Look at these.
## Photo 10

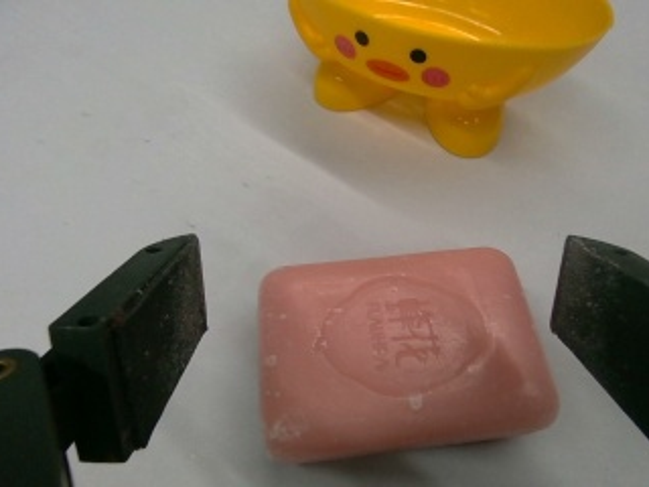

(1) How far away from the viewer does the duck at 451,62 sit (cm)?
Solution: 14.3 centimeters.
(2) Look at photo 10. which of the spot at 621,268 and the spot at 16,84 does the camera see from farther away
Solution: The spot at 16,84.
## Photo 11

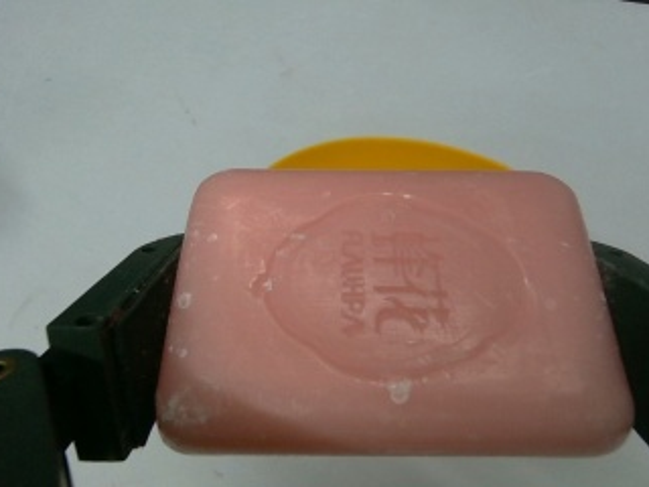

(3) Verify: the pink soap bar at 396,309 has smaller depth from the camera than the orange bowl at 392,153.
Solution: Yes.
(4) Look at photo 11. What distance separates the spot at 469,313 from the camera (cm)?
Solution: 7.2 centimeters.
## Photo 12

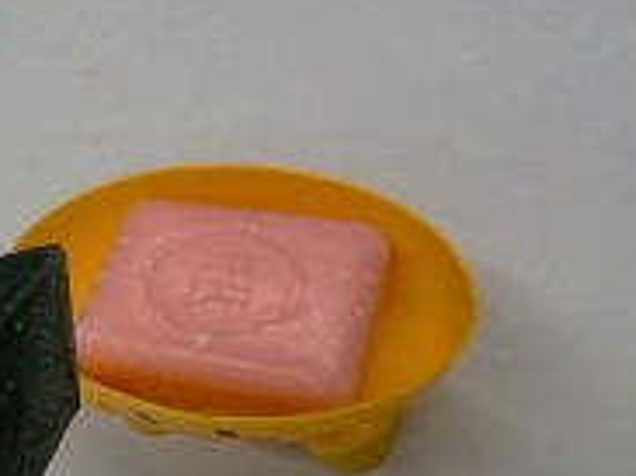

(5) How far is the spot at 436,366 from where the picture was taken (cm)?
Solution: 17.8 centimeters.
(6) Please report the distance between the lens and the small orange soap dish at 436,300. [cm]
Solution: 19.5 centimeters.
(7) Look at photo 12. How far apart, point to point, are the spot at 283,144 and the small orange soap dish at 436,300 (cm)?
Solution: 12.3 centimeters.
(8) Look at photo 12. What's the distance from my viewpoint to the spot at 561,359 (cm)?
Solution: 22.9 centimeters.
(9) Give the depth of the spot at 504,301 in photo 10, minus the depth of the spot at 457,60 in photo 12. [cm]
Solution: -19.2 centimeters.
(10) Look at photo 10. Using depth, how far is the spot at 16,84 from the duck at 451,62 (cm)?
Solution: 20.5 centimeters.
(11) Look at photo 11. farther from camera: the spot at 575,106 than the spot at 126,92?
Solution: No.
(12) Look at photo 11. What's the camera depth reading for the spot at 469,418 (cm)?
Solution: 6.5 centimeters.
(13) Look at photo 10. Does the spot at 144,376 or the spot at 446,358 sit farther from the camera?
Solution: The spot at 446,358.
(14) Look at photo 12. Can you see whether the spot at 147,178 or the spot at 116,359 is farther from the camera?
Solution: The spot at 147,178.
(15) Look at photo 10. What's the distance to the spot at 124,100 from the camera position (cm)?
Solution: 20.9 centimeters.
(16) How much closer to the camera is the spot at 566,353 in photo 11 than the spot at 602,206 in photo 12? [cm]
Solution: 19.2 centimeters.
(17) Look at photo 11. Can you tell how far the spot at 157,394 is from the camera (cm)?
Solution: 7.1 centimeters.
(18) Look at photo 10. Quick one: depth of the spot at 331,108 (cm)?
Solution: 19.9 centimeters.
